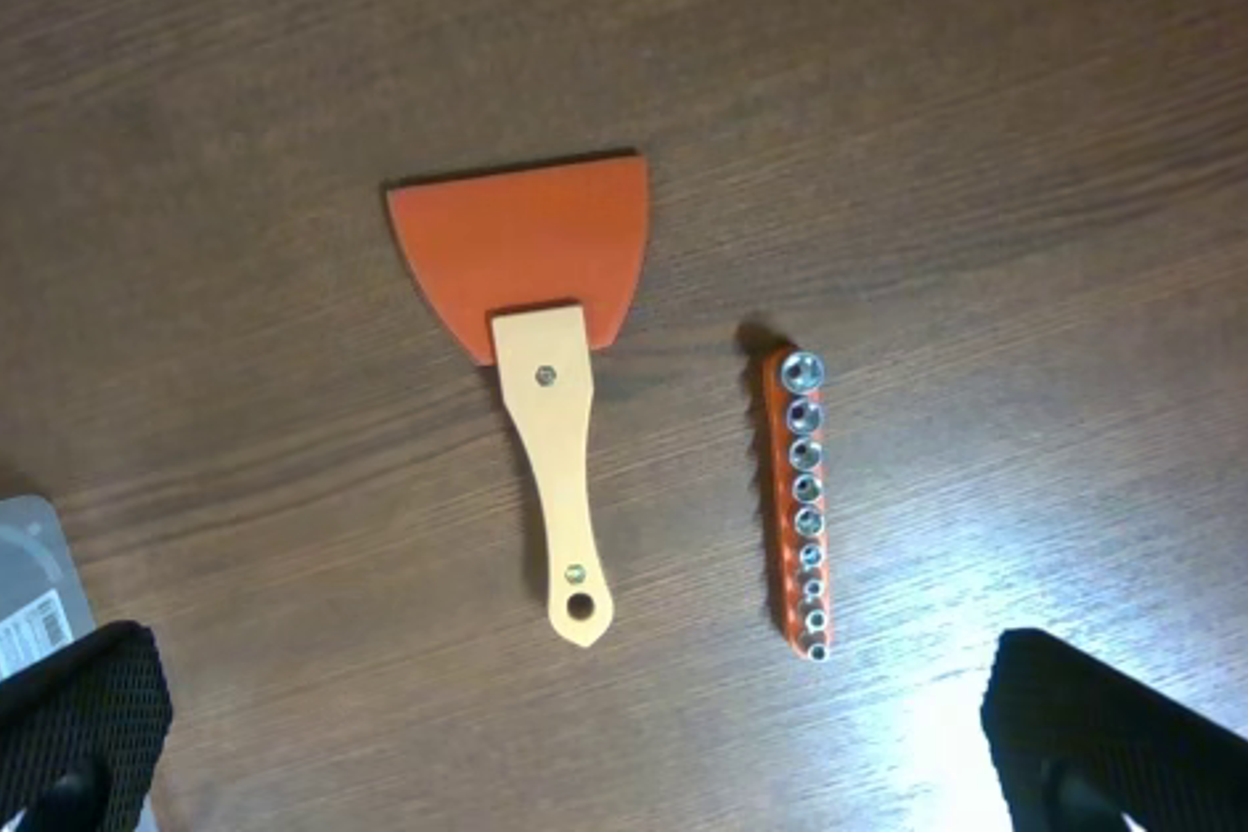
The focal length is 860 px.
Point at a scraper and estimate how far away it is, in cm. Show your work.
Pixel: (536, 329)
Edges: (515, 171), (581, 644)
Apparent span = sqrt((581 - 515)^2 + (644 - 171)^2) = 478 px
Real span ≈ 18.1 cm
Distance from the camera = focal length * real span / apparent span = 860 * 18.1 / 478 = 32.6 cm
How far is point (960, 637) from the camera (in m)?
0.347
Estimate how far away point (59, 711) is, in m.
0.076
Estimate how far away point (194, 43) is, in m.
0.326
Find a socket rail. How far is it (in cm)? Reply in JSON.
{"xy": [801, 502], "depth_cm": 32.3}
